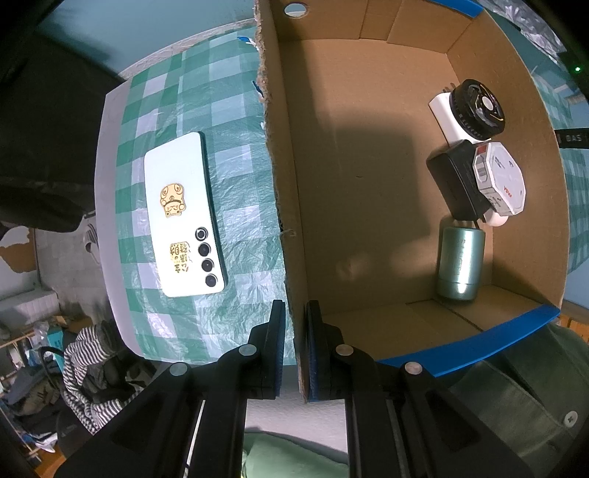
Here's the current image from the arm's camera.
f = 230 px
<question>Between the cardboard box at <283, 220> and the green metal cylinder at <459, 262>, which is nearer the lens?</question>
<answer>The cardboard box.</answer>
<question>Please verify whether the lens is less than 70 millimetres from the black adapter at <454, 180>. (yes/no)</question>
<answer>No.</answer>
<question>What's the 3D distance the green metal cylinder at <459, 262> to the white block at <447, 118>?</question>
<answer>137 millimetres.</answer>
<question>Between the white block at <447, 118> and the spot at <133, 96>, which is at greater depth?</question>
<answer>The spot at <133, 96>.</answer>
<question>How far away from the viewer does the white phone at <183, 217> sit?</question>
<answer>197 millimetres.</answer>
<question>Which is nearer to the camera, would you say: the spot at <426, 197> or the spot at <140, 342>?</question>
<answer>The spot at <426, 197>.</answer>
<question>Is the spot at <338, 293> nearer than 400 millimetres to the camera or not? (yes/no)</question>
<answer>Yes.</answer>
